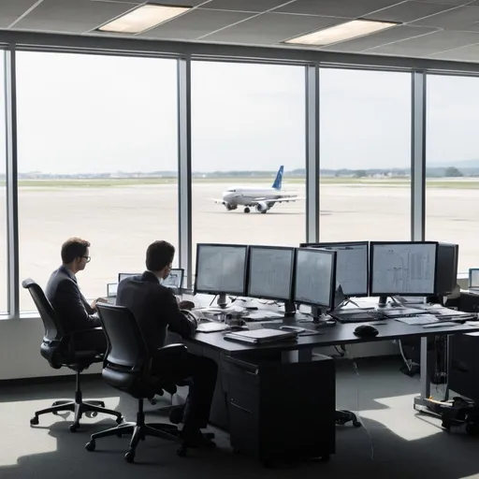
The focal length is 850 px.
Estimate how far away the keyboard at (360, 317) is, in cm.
598.8
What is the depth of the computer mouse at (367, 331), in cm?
532.4
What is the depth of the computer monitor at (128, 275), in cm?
687.7
